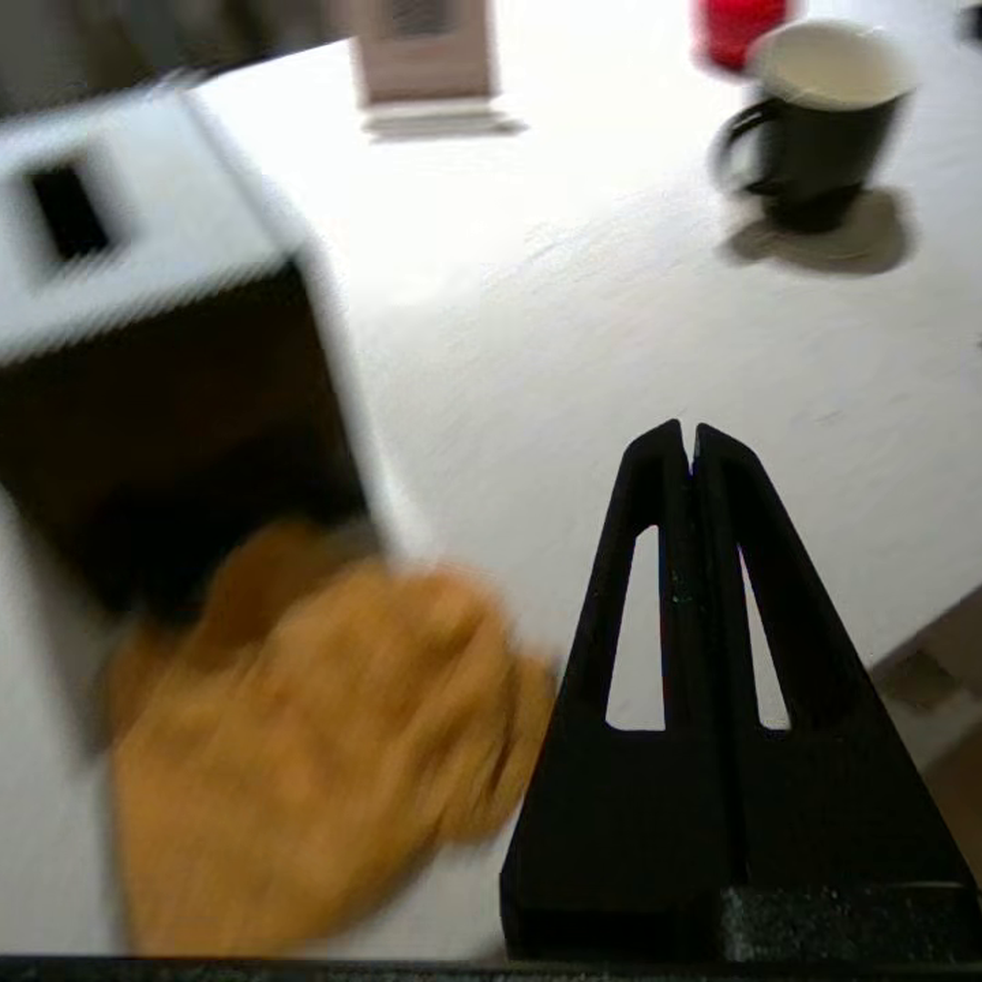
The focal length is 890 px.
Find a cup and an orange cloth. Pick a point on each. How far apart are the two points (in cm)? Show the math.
Cup: pixel (832, 72), depth: about 53.4 cm
Orange cloth: pixel (329, 724), depth: about 34.3 cm
Offset across the image: about 42.2 cm
Depth offset = 53.4 - 34.3 = 19.1 cm
Total distance = sqrt(offset across the image^2 + depth offset^2) = sqrt(42.2^2 + 19.1^2) = 46.3 cm
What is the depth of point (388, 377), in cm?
48.3
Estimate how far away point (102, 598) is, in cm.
37.1
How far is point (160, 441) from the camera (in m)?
0.332
